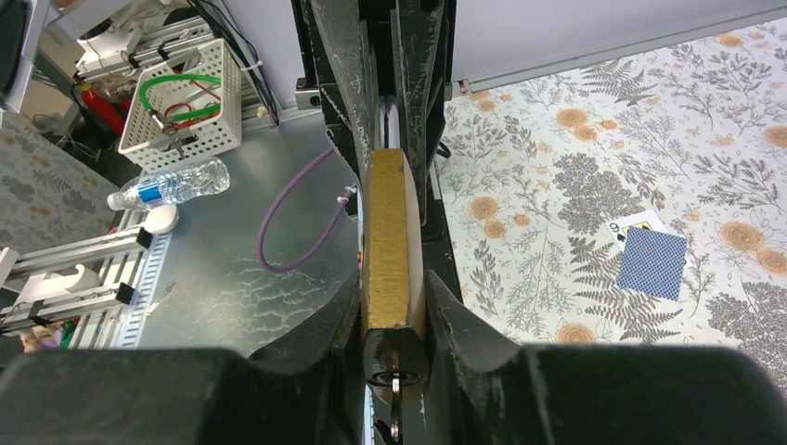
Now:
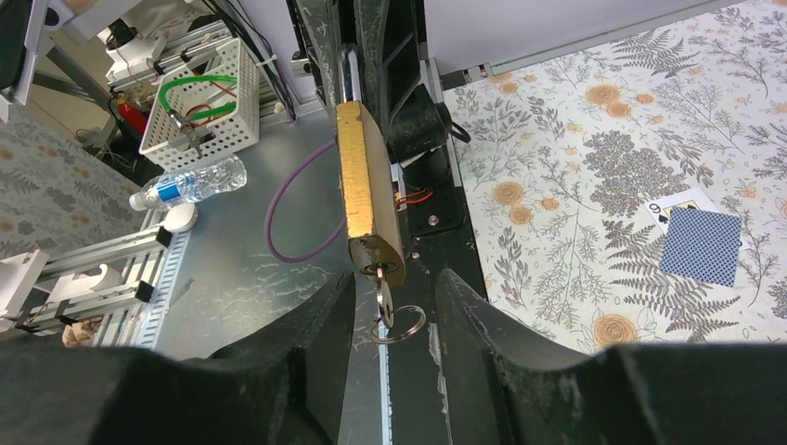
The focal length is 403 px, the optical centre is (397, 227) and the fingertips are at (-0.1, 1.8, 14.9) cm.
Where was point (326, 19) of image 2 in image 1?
[361, 73]
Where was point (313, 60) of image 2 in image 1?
[326, 98]
